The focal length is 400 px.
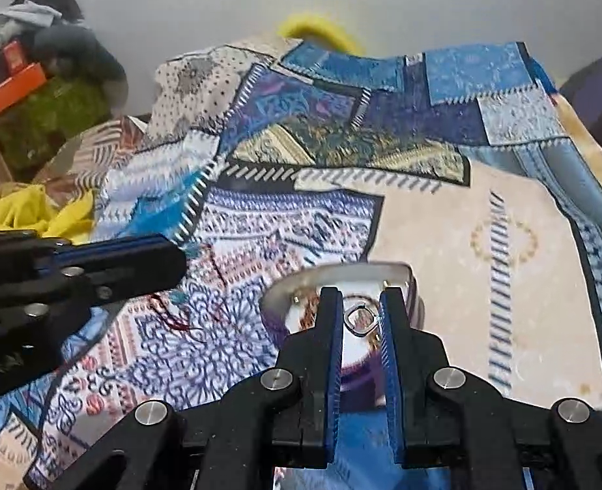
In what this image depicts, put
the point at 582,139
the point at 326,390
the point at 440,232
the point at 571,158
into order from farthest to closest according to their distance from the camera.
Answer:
the point at 582,139 → the point at 571,158 → the point at 440,232 → the point at 326,390

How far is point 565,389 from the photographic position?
0.573 ft

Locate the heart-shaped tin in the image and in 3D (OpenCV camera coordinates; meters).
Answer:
(339, 276), at (0.026, 0.021, 0.271)

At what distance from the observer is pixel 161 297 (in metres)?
0.31

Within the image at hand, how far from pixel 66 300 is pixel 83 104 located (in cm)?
179.8

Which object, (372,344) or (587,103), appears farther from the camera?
(587,103)

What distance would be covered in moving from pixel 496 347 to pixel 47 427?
29.1cm

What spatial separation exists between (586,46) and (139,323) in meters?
1.63

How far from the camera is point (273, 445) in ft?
0.23

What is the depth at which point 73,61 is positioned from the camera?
140.6 cm

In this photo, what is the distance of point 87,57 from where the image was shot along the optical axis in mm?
1432

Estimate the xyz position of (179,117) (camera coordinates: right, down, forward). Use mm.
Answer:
(-215, -214, 653)

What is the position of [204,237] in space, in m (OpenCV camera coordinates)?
(-0.089, -0.005, 0.364)

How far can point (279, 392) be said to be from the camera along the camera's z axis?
0.08m

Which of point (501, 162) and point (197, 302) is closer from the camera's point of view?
point (197, 302)

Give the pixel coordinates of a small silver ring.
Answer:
[359,317]

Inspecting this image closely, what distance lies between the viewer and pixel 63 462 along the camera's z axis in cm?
18.9

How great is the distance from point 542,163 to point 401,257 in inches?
11.66

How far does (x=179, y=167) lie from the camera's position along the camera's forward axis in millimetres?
584
